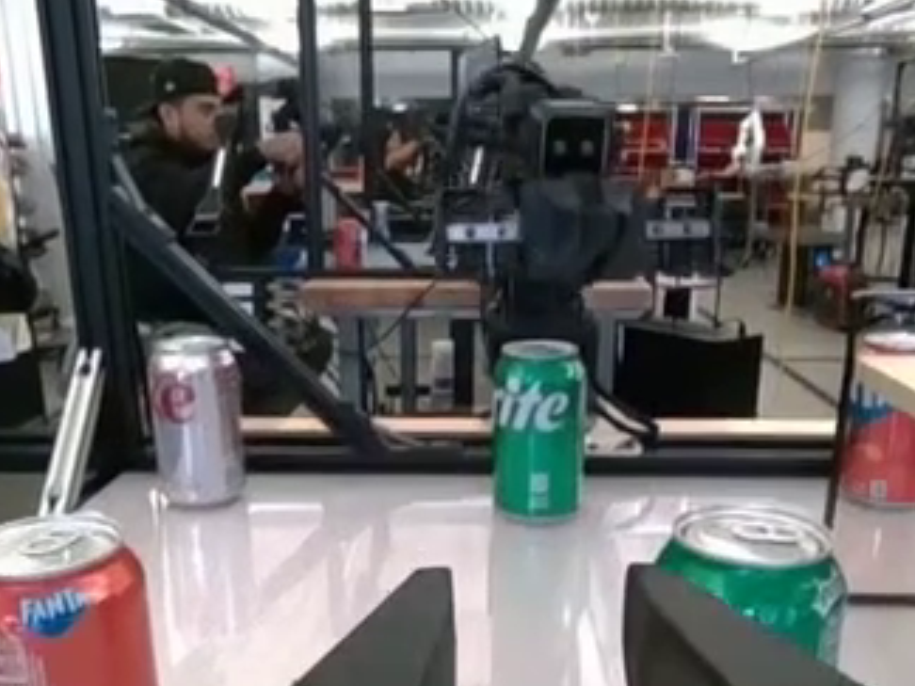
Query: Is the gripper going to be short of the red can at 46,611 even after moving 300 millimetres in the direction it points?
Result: nope
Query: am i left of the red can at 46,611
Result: nope
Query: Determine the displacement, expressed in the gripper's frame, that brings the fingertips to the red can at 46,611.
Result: left: 139 millimetres; down: 87 millimetres; forward: 156 millimetres
